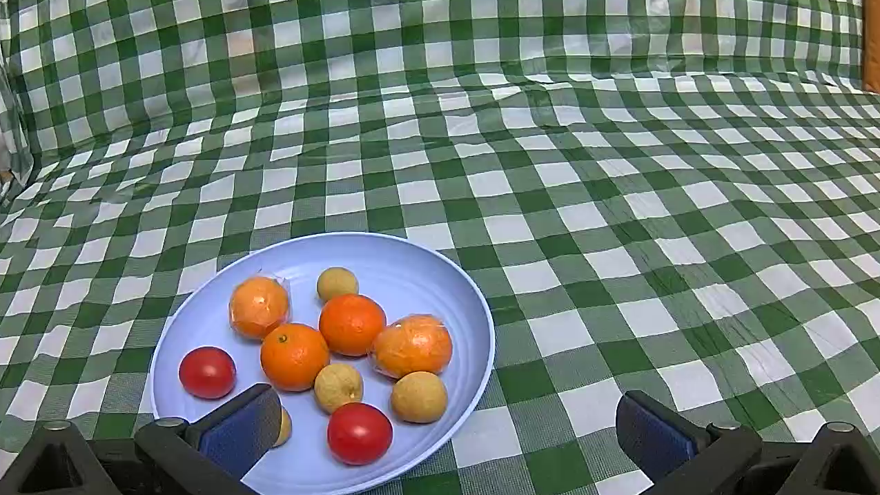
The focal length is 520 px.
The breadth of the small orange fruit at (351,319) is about 3.5 cm.
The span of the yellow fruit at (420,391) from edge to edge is 2.8 cm.
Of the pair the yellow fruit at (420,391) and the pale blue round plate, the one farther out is the pale blue round plate.
